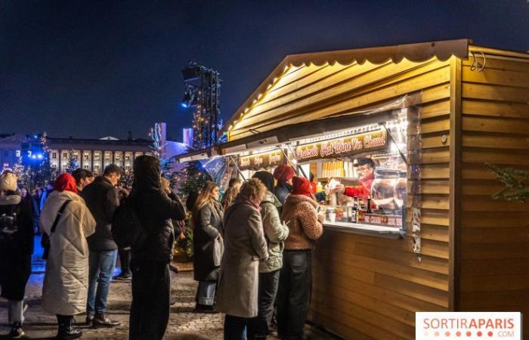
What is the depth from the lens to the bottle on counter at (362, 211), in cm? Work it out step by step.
Edges: (363, 199), (360, 223)
Actual size parallel to the image plane: about 33.1 cm
Apparent size = sqrt((363 - 360)^2 + (223 - 199)^2) = 24 px
Focal length: about 480 px
Depth = focal length * actual size / apparent size = 480 * 33.1 / 24 = 662.0 cm
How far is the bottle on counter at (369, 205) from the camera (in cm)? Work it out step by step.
Edges: (369, 197), (370, 213)
Actual size parallel to the image plane: about 21.0 cm
Apparent size = sqrt((370 - 369)^2 + (213 - 197)^2) = 16 px
Depth = focal length * actual size / apparent size = 480 * 21.0 / 16 = 630.0 cm
